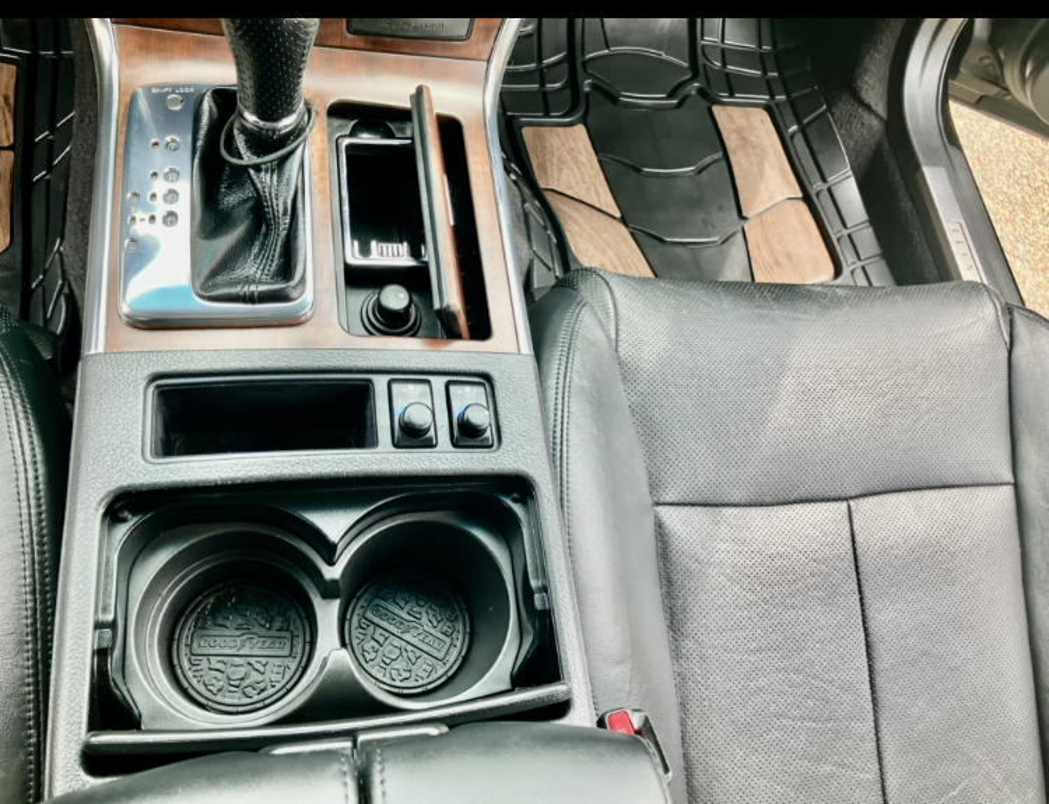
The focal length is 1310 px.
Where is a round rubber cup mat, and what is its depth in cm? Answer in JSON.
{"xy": [241, 646], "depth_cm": 64.5}
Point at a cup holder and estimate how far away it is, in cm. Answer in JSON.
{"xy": [319, 621], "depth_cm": 63.5}
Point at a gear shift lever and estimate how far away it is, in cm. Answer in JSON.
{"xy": [255, 169], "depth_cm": 67.5}
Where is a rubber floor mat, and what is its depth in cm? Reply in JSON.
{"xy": [677, 139], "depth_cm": 117.0}
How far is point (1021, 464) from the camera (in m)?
0.78
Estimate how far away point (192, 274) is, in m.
0.66
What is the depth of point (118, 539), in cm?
60.3
